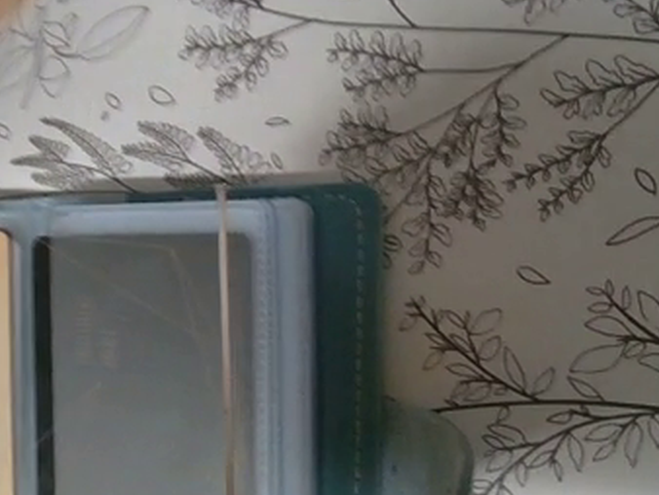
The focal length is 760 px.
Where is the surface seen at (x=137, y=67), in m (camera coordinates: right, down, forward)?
(-0.044, -0.041, 0.171)

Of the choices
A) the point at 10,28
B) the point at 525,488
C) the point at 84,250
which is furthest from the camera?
the point at 10,28

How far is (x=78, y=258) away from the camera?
0.533 feet

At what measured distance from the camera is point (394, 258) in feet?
0.49

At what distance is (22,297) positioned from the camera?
0.17 meters

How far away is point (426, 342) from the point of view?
0.15 m

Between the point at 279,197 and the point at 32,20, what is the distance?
83mm

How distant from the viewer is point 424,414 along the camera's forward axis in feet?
0.48

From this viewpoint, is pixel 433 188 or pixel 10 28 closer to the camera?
pixel 433 188

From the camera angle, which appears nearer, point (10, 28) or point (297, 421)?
point (297, 421)

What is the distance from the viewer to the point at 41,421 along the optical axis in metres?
0.17

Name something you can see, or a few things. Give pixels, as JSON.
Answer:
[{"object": "credit card", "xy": [225, 299]}]

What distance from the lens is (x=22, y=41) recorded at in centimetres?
18.2

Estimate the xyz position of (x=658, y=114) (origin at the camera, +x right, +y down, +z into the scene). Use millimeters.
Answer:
(54, -22, 135)

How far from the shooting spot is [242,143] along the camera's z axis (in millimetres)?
161

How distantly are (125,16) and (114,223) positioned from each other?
49mm

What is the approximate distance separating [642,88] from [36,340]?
0.13 metres
